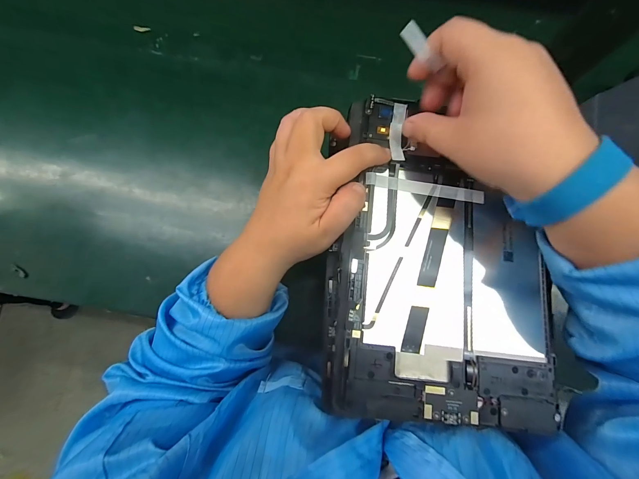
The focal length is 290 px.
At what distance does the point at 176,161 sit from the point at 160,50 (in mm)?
172

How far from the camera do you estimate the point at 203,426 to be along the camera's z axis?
20.4 cm

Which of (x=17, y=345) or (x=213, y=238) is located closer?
(x=213, y=238)

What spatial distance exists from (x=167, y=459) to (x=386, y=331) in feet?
0.521

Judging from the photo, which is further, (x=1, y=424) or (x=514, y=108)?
(x=1, y=424)

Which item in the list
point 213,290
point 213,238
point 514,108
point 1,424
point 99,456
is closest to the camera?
point 514,108

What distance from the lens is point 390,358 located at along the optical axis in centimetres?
19.8

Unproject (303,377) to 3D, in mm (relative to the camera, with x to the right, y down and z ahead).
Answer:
(-14, 126, 263)

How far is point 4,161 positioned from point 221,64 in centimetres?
31.5

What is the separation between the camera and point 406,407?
0.193m

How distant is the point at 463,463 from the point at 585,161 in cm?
19.7

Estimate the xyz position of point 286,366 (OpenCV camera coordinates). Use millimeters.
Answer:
(-32, 126, 285)

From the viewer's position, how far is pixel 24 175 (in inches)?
14.73

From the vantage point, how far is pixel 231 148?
1.254 ft

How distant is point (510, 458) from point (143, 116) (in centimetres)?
52.1

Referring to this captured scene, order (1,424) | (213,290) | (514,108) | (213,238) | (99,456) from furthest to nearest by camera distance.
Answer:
(1,424)
(213,238)
(213,290)
(99,456)
(514,108)

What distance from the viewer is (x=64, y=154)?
393mm

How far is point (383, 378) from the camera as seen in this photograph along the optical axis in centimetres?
19.5

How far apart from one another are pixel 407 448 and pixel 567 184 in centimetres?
19.1

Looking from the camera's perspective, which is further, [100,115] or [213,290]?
[100,115]

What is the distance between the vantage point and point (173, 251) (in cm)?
35.7

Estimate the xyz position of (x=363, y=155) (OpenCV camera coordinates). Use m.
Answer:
(0.032, -0.061, 0.208)

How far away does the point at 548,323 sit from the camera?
8.15 inches
